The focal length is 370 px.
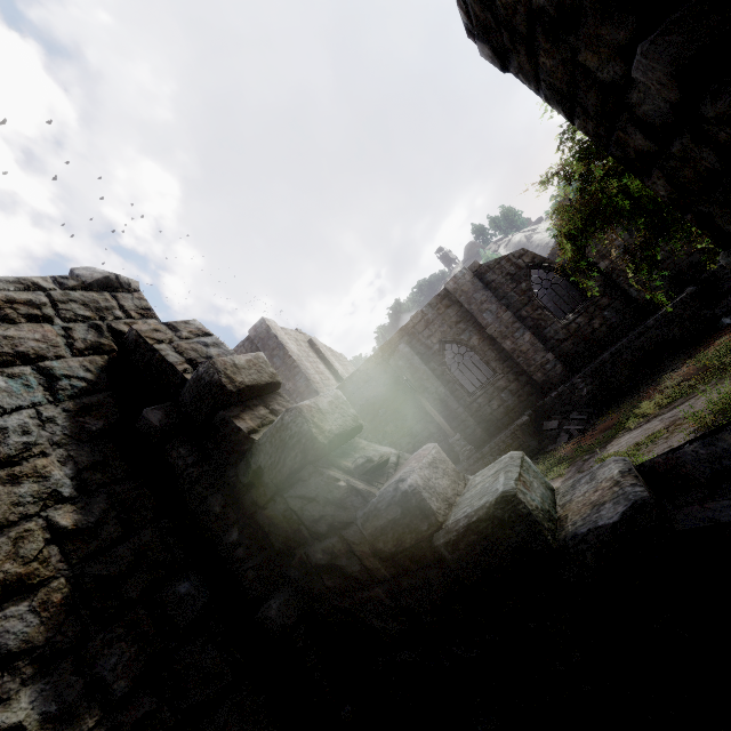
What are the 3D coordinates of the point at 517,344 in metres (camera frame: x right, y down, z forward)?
(7.10, -0.98, 17.02)

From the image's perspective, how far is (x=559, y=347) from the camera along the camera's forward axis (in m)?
16.8

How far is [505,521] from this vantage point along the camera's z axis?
2.22 meters

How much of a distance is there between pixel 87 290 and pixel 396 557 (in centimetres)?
453

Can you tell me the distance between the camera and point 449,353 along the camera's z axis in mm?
32188

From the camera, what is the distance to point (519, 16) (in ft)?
6.90

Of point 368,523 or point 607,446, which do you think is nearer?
point 368,523

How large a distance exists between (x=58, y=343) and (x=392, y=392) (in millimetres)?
16033

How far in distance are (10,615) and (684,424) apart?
12.0 m

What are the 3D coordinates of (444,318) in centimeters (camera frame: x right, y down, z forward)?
(398, -238, 1834)

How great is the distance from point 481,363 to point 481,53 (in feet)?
98.5

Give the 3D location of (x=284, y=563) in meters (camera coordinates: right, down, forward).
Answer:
(-0.71, 1.75, 3.23)

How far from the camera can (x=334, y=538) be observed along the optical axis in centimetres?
294

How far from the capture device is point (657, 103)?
1755mm

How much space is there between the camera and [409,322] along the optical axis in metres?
18.9

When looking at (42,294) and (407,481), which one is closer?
(407,481)

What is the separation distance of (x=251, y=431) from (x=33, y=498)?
5.36ft

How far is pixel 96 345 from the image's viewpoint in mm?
3949

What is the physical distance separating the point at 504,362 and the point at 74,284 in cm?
1659

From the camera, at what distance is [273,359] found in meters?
20.7

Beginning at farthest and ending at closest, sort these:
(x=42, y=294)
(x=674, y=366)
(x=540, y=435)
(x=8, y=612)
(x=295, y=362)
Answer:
(x=295, y=362) → (x=540, y=435) → (x=674, y=366) → (x=42, y=294) → (x=8, y=612)

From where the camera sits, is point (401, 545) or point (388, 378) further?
point (388, 378)

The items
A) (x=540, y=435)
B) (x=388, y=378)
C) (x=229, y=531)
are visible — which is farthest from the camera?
(x=388, y=378)
